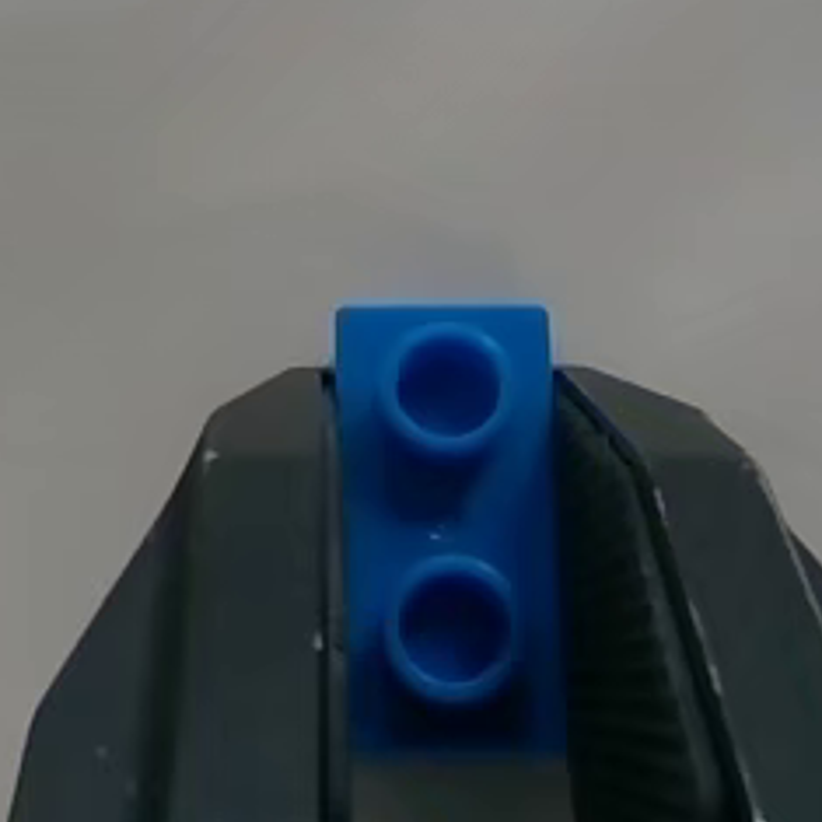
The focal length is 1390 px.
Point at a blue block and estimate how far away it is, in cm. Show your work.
Position in the image: (438, 379)
Endpoints: (439, 305), (458, 753)
Apparent size = sqrt((458 - 439)**2 + (753 - 305)**2) = 448 px
Physical size ~ 2.9 cm
Distance = focal length * physical size / apparent size = 1390 * 2.9 / 448 = 9.0 cm
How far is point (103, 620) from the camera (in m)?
0.07
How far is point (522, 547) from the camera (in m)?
0.09
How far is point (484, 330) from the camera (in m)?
0.09
